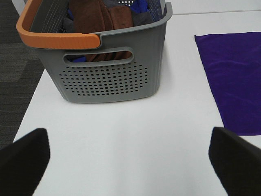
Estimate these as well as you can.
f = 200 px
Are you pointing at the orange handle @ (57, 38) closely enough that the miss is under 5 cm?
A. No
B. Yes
A. No
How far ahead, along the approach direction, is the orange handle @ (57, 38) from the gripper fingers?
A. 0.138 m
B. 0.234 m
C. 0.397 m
B. 0.234 m
